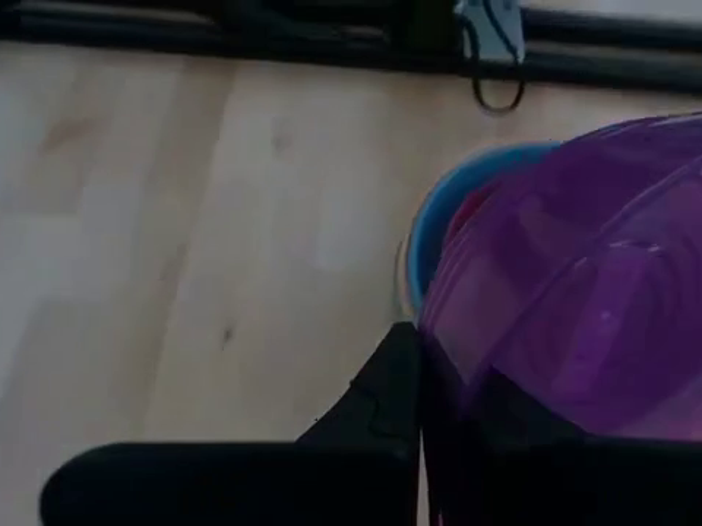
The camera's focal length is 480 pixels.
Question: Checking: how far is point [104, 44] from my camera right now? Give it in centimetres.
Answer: Approx. 41.7 cm.

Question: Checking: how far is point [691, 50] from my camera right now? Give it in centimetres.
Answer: Approx. 42.7 cm.

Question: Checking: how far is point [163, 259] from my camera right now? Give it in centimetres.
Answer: Approx. 32.7 cm.

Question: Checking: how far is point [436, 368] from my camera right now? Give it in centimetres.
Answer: Approx. 8.2 cm.

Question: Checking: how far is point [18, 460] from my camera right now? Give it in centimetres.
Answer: Approx. 26.8 cm.

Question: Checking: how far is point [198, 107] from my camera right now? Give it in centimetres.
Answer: Approx. 39.1 cm.

